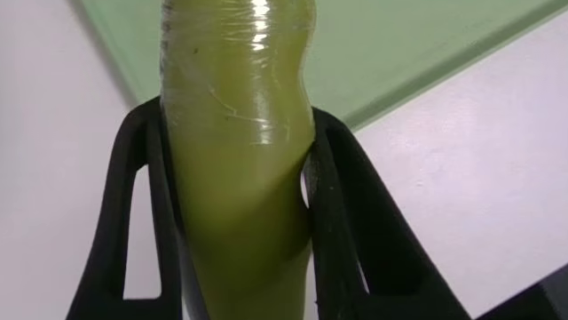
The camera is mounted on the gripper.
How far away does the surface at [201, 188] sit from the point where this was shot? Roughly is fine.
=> Estimated at 9 centimeters.
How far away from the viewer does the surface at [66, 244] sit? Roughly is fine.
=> Its depth is about 31 centimeters.
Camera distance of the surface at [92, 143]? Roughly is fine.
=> 31 centimeters, roughly.
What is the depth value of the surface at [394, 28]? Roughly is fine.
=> Roughly 34 centimeters.
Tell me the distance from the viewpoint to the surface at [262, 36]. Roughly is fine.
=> About 8 centimeters.
